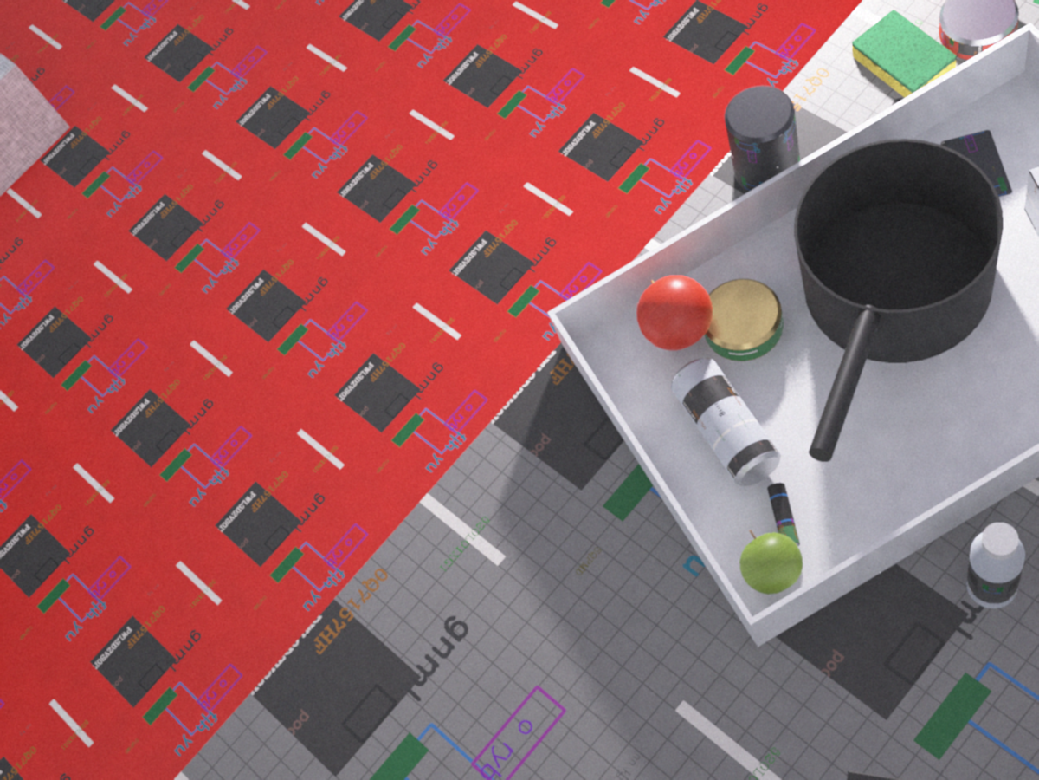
The distance from the camera to the can near column 761, row 134 is 1.49 m.
From the camera's viewpoint, the farther of the bottle near column 995, row 566 and pixel column 507, row 16 is pixel column 507, row 16.
Pixel column 967, row 204 is at a depth of 1.47 m.
Measured point to point, pixel column 802, row 581 and the bottle near column 995, row 566 are 0.20 m apart.
